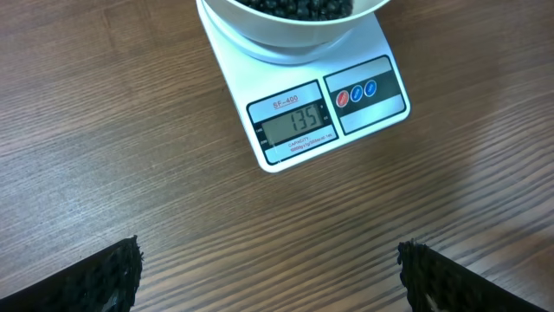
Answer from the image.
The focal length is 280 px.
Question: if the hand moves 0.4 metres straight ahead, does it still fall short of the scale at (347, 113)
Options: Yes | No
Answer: No

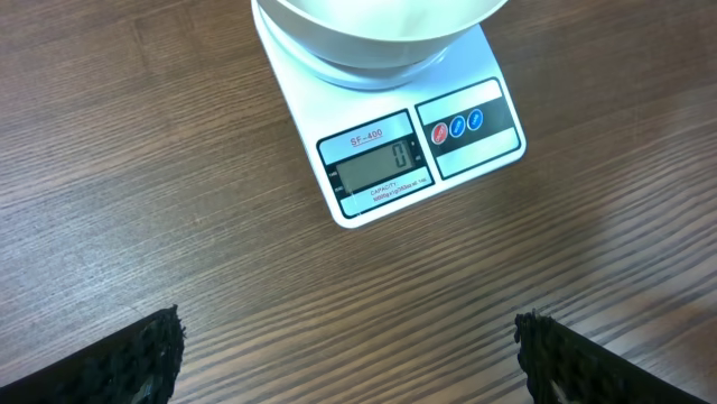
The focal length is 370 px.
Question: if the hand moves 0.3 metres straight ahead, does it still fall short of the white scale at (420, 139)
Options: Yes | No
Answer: No

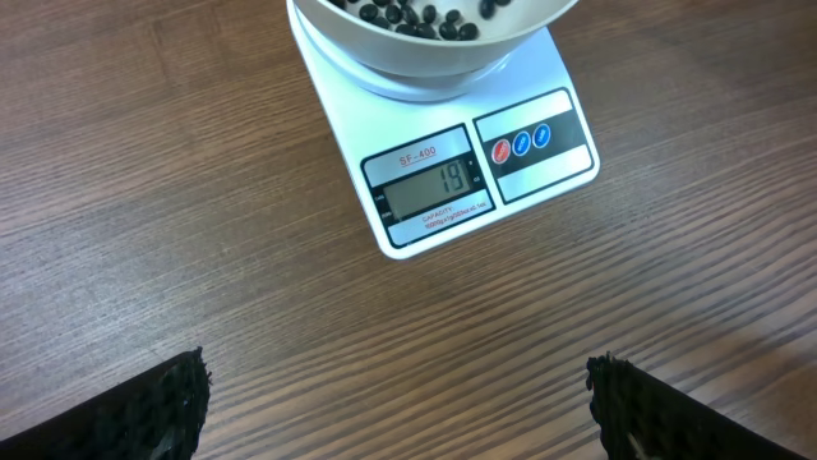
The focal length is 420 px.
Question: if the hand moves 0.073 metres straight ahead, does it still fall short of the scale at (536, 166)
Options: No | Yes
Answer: Yes

